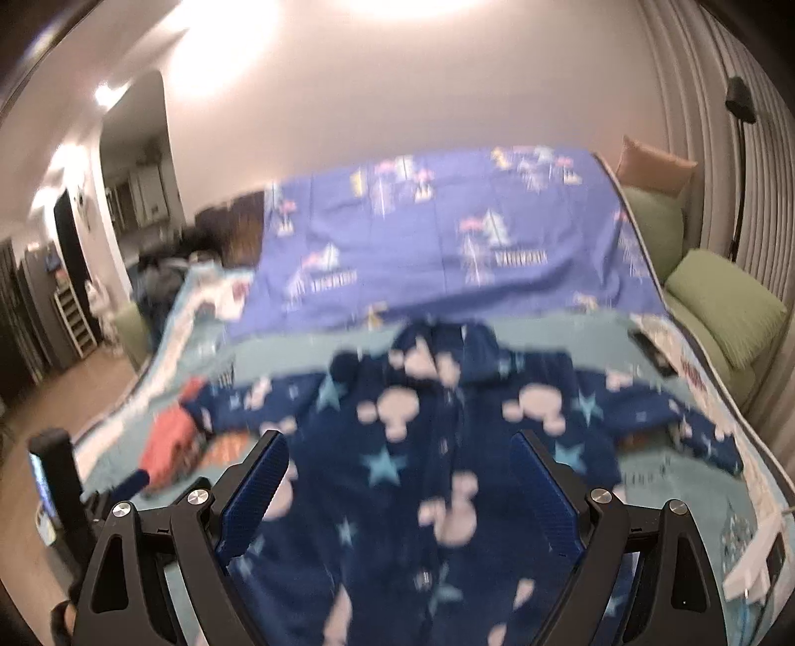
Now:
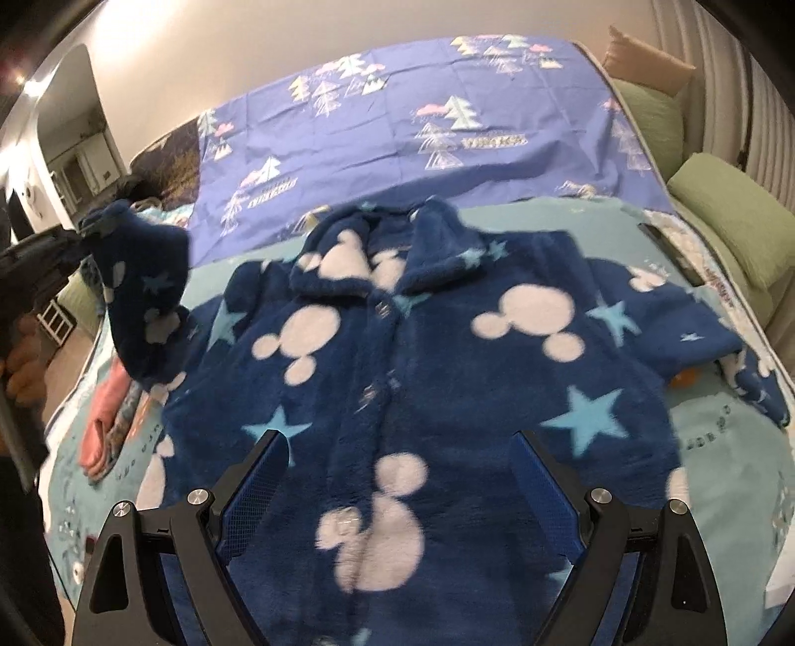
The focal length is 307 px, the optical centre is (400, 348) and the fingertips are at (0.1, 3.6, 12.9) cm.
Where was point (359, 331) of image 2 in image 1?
[433, 409]
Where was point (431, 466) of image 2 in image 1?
[480, 485]
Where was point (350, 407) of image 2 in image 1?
[432, 454]
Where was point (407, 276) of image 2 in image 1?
[463, 379]
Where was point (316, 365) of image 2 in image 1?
[407, 429]
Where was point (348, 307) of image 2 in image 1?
[424, 394]
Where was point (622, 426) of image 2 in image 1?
[585, 466]
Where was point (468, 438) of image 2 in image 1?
[499, 472]
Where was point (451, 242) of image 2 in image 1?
[490, 357]
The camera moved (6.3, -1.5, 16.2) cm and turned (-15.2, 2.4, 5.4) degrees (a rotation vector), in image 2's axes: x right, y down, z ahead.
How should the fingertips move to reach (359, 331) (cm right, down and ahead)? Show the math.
In image 1: (433, 409)
Lens distortion: small
With the camera's turn undone = (433, 409) rotated by (15.2, -2.4, -5.4) degrees = (421, 324)
Shift in x = 421 - 359 = 62 px
Pixels from centre = 421 - 400 = 21 px
Depth = (focal length × move right - pixels from centre × move ahead) / shift = (307 × 6.3 - 21 × 16.2) / 62 = (1934.1 - 340.2) / 62 = 1593.9 / 62 = 25.7 cm
Right of the camera = (x - centre x) × depth / focal length = (359 - 400) × 25.7 / 307 = -3.4 cm
Down from the camera = (y - centre y) × depth / focal length = (331 - 348) × 25.7 / 307 = -1.4 cm
Offset = (right, down, depth) - fingertips = (-3.4, -1.4, 25.7) - (0.1, 3.6, 12.9) = (-3.5, -5.0, 12.8) cm
Between the fingers? no
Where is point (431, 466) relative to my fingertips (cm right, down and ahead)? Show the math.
In image 1: (480, 485)
Lens distortion: too large to triangulate
Depth by eye ≈ 16.5 cm
Right of the camera ≈ 1.8 cm
Down from the camera ≈ 6.7 cm
Offset = (right, down, depth) - fingertips = (1.8, 6.7, 16.5) - (0.1, 3.6, 12.9) = (1.7, 3.1, 3.6) cm
Between the fingers? no
